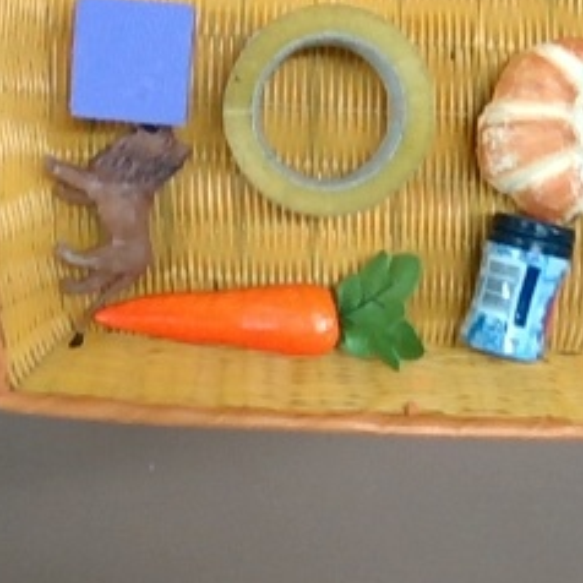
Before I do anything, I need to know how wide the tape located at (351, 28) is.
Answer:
Approximately 0.113 meters.
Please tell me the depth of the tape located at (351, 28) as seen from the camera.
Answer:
Approximately 0.497 meters.
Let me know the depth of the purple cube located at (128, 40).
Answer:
Approximately 0.483 meters.
